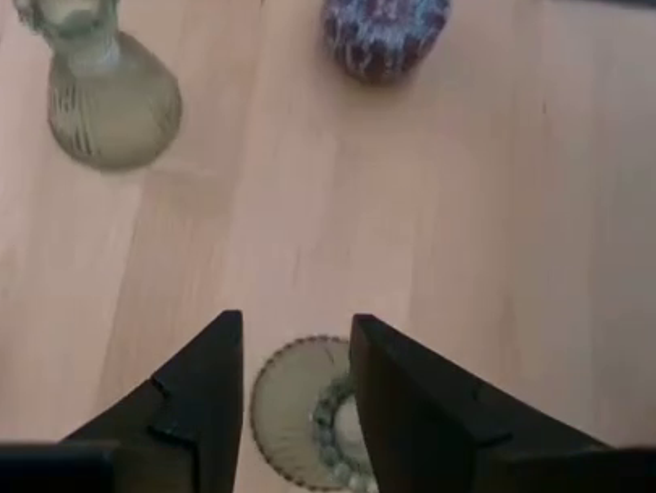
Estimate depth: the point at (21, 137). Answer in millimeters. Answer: 251
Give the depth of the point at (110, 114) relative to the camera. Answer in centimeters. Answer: 23.4
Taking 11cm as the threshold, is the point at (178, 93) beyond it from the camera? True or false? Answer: true
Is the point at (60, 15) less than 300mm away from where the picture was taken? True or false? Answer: true
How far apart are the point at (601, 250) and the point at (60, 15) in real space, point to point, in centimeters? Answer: 27.7
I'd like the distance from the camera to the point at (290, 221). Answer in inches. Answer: 10.5
